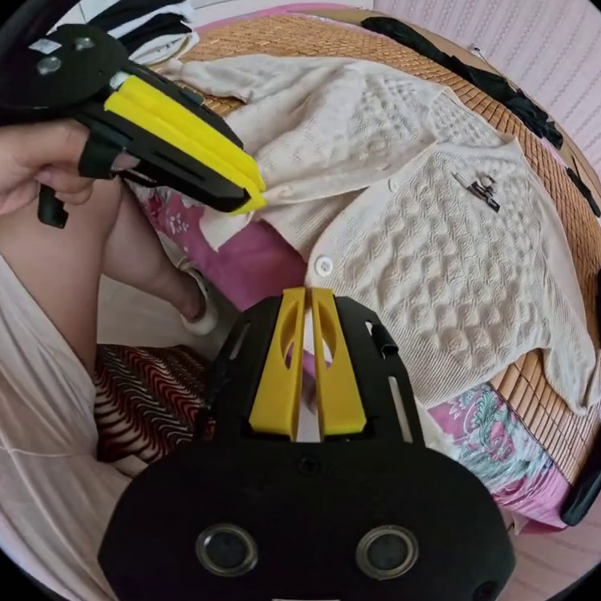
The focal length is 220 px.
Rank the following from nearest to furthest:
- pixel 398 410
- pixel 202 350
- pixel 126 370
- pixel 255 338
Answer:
pixel 398 410 < pixel 255 338 < pixel 126 370 < pixel 202 350

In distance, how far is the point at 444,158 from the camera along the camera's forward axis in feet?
0.828

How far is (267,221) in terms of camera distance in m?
0.212

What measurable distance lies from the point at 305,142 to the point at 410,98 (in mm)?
308

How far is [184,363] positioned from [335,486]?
0.556 m

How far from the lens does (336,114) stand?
0.801 ft

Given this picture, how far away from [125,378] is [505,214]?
2.102 feet

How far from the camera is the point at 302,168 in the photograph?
0.223m

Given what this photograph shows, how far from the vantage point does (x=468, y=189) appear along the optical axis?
240mm

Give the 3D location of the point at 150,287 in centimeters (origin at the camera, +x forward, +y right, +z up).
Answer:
(45.1, -34.5, 2.6)

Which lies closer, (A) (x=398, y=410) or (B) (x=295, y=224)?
(A) (x=398, y=410)

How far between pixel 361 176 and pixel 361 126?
0.365 feet

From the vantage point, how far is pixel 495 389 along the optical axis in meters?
0.196

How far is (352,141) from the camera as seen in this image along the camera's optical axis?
240mm

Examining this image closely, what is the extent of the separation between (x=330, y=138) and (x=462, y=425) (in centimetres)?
38.2

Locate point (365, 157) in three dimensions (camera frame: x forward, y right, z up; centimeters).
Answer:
(23.4, 7.8, 17.4)

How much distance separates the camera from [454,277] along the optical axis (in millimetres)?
207

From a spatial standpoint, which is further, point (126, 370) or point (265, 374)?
point (126, 370)

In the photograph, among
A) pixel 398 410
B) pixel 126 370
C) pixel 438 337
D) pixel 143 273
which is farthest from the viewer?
pixel 143 273

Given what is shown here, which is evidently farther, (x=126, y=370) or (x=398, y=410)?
(x=126, y=370)

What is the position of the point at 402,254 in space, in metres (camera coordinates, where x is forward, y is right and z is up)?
(0.209, 0.102, 0.046)

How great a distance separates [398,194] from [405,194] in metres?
0.010

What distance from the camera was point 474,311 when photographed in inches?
7.83
